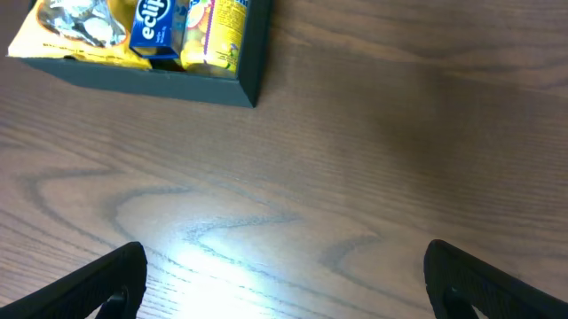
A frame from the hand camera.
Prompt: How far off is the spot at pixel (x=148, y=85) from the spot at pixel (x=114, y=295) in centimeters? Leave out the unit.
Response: 23.5

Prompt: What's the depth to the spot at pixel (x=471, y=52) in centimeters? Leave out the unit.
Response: 29.5

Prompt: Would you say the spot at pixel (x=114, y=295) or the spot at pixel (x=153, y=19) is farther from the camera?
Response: spot at pixel (x=153, y=19)

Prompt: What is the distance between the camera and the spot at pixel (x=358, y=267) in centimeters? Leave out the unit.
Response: 27.7

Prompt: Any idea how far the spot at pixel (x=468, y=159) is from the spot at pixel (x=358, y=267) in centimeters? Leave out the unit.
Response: 15.1

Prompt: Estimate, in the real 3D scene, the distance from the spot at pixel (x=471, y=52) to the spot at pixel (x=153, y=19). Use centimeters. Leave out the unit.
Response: 30.7

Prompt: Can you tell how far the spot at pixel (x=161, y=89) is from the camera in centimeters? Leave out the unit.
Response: 28.2

